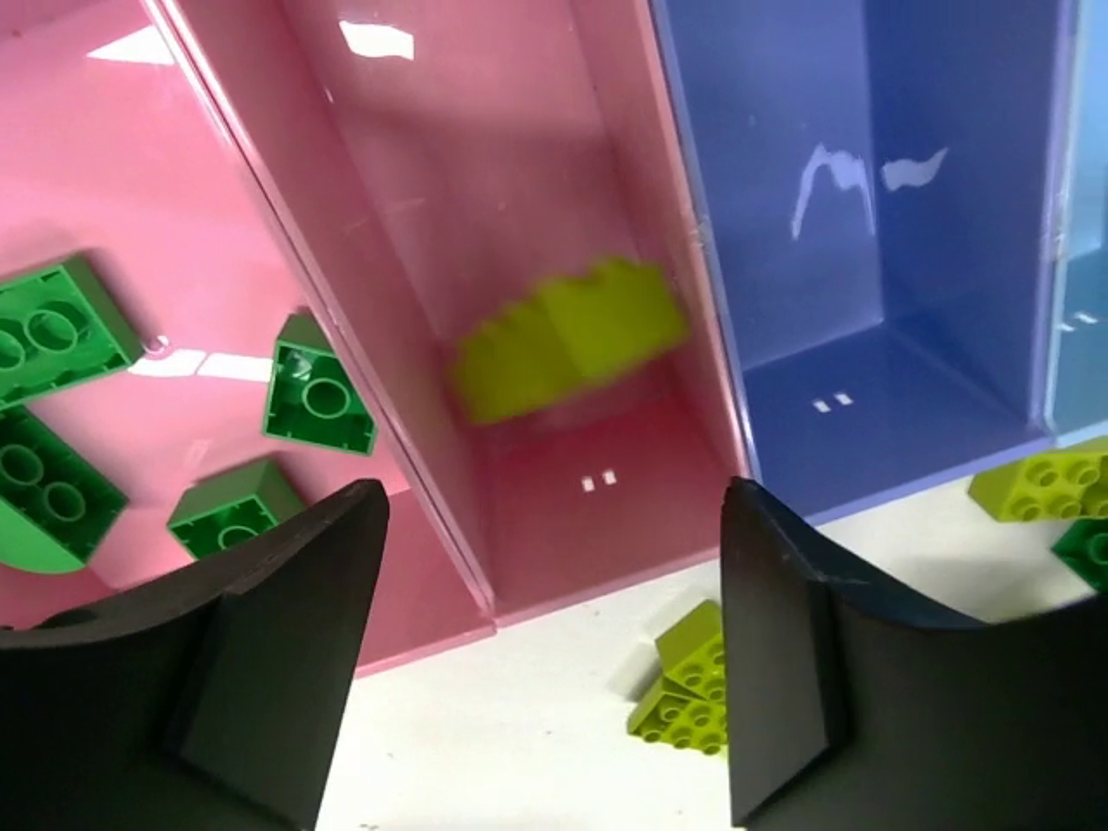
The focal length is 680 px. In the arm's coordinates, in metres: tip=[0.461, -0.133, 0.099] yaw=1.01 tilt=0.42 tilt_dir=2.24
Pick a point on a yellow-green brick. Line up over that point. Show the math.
Yellow-green brick: at (568, 338)
Where the gripper would land: (510, 412)
Offset right in the picture ≈ 0.015 m
Offset up in the picture ≈ 0.023 m
Picture right, in the arm's axes = (cos(yaw), sin(yaw)) = (cos(1.01), sin(1.01)) = (0.532, 0.847)
Picture up, in the arm's axes = (-sin(yaw), cos(yaw)) = (-0.847, 0.532)
Move = offset right × picture right + offset up × picture up = 0.015 × (0.532, 0.847) + 0.023 × (-0.847, 0.532) = (-0.012, 0.025) m
Goal = tip + move = (0.461, -0.133) + (-0.012, 0.025) = (0.449, -0.108) m
Distance to move = √((-0.012)² + 0.025²) = 0.028 m
Already lined up (within 0.02 m)? 0.028 ≥ 0.02, so no
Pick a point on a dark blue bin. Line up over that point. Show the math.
Dark blue bin: at (866, 262)
Where the gripper would land: (510, 412)
Offset right in the picture ≈ 0.118 m
Offset up in the picture ≈ 0.029 m
Picture right, in the arm's axes = (cos(yaw), sin(yaw)) = (cos(1.01), sin(1.01)) = (0.532, 0.847)
Picture up, in the arm's axes = (-sin(yaw), cos(yaw)) = (-0.847, 0.532)
Move = offset right × picture right + offset up × picture up = 0.118 × (0.532, 0.847) + 0.029 × (-0.847, 0.532) = (0.038, 0.115) m
Goal = tip + move = (0.461, -0.133) + (0.038, 0.115) = (0.499, -0.018) m
Distance to move = √(0.038² + 0.115²) = 0.121 m
Already lined up (within 0.02 m)? 0.121 ≥ 0.02, so no
